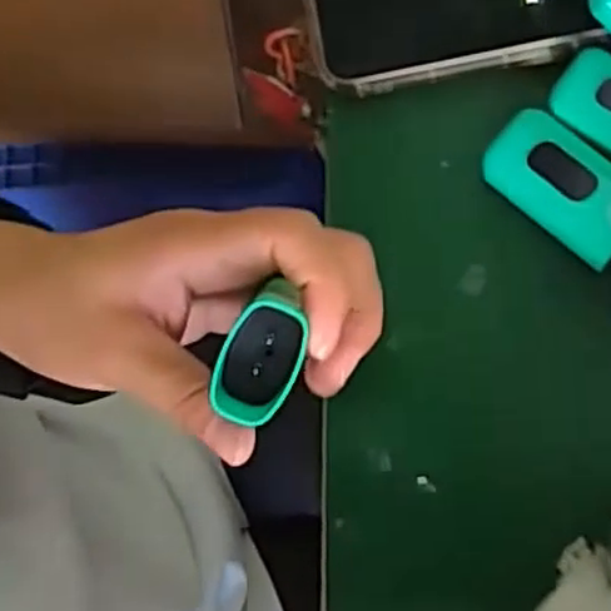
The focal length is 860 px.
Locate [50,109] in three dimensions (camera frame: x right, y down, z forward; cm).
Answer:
(-13.7, -10.7, 48.5)

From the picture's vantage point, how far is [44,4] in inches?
17.92

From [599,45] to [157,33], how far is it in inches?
9.04

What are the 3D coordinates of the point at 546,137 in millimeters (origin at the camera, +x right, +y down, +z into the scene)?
(97, -68, 336)

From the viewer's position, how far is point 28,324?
11.18 inches

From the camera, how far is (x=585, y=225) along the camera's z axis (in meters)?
0.325

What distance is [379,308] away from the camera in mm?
285

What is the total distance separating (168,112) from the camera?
18.78 inches

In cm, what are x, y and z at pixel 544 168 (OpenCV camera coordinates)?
(9.5, -5.4, 33.1)

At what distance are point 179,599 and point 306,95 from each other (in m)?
0.247

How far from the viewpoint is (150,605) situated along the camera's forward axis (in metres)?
0.400

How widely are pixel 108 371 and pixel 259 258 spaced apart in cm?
6.1

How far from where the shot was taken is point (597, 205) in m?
0.321

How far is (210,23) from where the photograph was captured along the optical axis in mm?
447

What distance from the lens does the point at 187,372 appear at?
272mm
